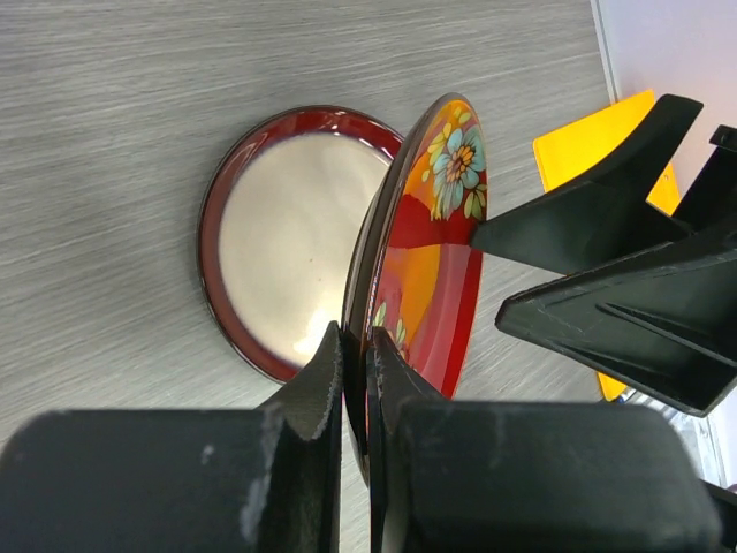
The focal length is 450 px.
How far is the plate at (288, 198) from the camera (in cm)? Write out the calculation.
True size ~ 17.6 cm
Edges: (238, 353), (325, 106)
Apparent size = sqrt((325 - 238)**2 + (353 - 106)**2) = 262 px
Distance = focal length * true size / apparent size = 450 * 17.6 / 262 = 30.2 cm
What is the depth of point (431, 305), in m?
0.217
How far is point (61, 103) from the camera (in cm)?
24.9
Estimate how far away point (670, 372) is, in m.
0.169
